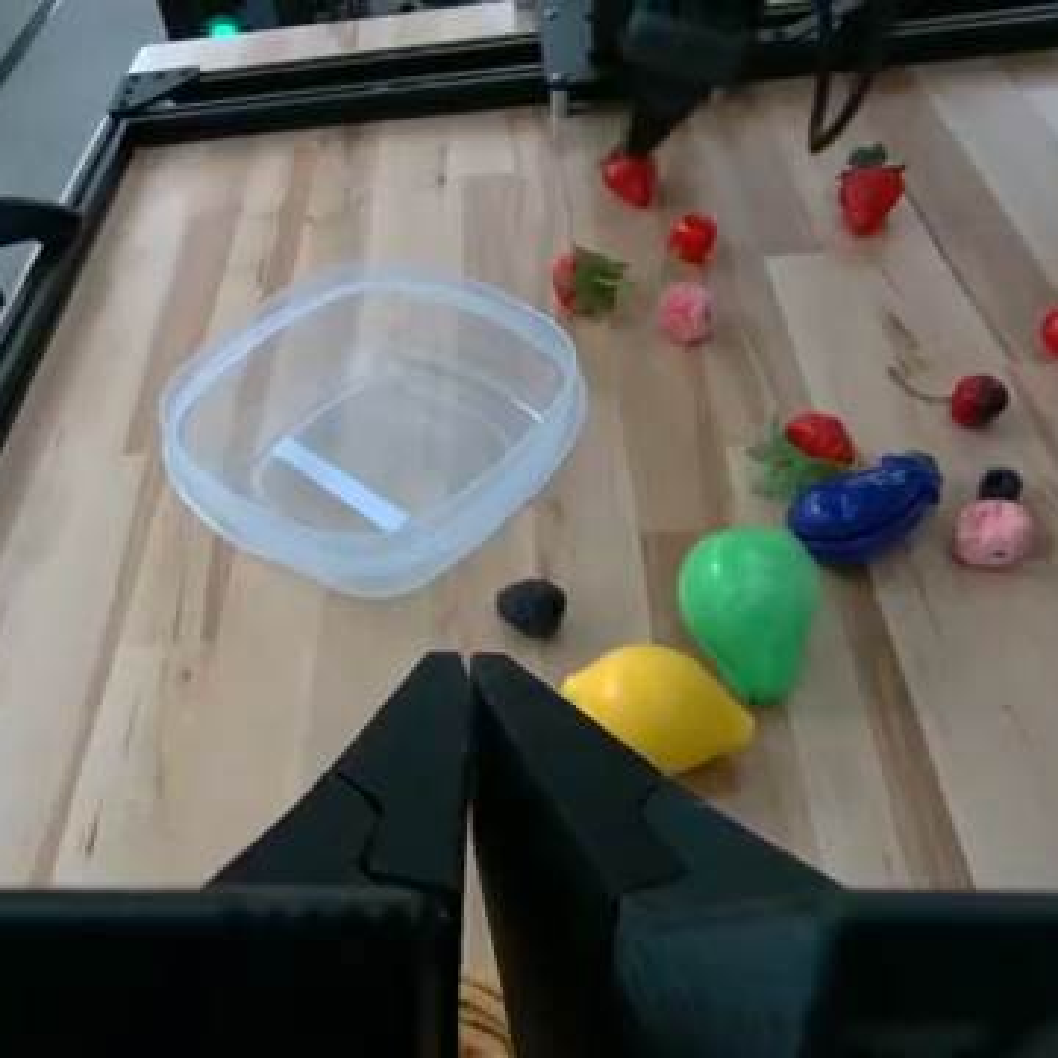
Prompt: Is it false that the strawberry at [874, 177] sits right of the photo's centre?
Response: No

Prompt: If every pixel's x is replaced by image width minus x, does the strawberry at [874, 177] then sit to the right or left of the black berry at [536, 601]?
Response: Left

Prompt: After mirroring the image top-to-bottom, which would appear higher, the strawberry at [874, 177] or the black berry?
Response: The black berry

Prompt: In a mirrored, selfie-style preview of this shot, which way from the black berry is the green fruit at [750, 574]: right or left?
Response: Left

